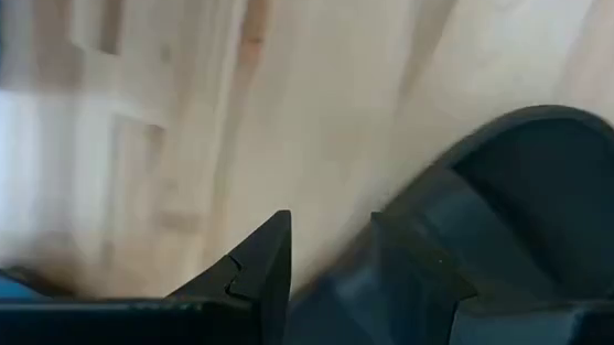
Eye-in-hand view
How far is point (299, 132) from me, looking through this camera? About 220 mm
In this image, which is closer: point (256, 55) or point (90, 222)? Point (256, 55)
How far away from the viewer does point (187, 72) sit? About 230 mm
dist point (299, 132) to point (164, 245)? About 135 mm
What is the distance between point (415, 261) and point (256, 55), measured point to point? About 177 mm
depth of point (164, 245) About 265 mm
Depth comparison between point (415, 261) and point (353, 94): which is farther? Point (353, 94)
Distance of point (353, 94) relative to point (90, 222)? About 226 mm
